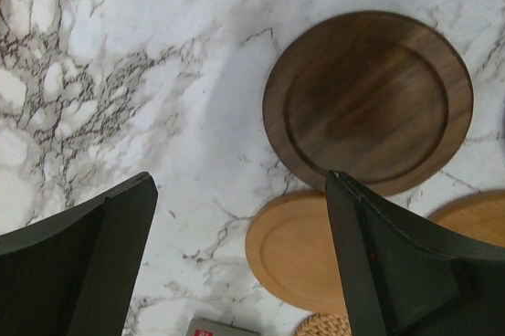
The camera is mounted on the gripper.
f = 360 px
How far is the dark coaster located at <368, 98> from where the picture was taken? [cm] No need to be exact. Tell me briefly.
Approximately 15 cm.
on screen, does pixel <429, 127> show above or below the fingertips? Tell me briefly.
In the camera image, pixel <429, 127> is above the fingertips.
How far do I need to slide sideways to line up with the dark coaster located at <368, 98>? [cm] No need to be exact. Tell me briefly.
Just about 6 cm right.
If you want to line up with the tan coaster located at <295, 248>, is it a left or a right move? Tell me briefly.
Right, I think.
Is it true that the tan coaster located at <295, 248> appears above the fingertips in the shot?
No.
